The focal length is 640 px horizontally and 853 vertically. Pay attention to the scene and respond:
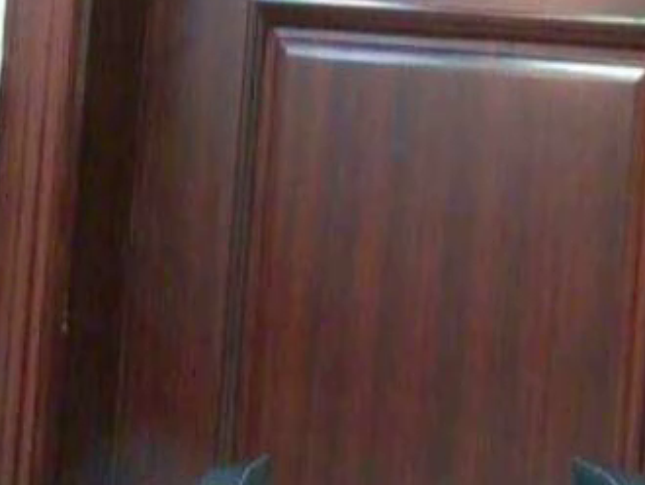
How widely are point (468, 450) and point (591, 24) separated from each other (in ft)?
1.12

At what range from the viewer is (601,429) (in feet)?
1.92

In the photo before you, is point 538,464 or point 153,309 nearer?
point 538,464

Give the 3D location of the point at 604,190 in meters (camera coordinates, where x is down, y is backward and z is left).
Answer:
(-0.039, -0.596, -0.278)

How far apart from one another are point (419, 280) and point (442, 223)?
0.162 feet

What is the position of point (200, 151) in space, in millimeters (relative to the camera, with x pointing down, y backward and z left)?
(-74, -703, 128)

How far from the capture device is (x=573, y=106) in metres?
0.61

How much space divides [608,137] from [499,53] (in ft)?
0.41

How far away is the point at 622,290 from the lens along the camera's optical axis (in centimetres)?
58.6

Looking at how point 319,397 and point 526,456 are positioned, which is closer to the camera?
point 526,456

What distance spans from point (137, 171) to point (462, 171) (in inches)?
13.75

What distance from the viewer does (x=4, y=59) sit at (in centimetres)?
62.6

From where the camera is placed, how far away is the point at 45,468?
609 mm

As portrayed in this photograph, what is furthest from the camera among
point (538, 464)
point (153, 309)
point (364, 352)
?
point (153, 309)

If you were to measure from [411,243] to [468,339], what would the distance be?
0.09m

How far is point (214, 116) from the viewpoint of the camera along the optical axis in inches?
27.63

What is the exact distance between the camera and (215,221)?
27.37 inches

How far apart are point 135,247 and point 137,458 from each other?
0.17m

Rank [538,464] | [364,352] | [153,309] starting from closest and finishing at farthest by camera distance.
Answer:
1. [538,464]
2. [364,352]
3. [153,309]

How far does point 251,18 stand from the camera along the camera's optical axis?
698 mm

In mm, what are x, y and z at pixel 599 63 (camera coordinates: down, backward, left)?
(-134, -605, -276)

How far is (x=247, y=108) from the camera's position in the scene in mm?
694
